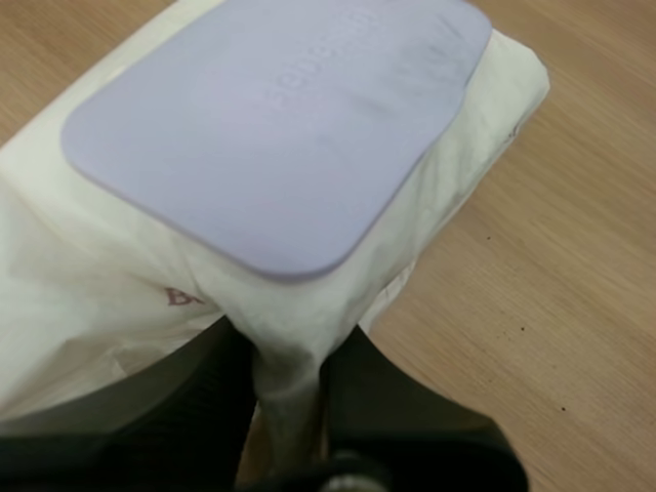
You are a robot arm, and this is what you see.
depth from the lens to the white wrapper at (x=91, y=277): 10 centimeters
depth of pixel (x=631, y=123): 25 centimeters
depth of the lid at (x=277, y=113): 9 centimeters
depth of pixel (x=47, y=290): 10 centimeters
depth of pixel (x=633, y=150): 24 centimeters
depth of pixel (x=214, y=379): 8 centimeters
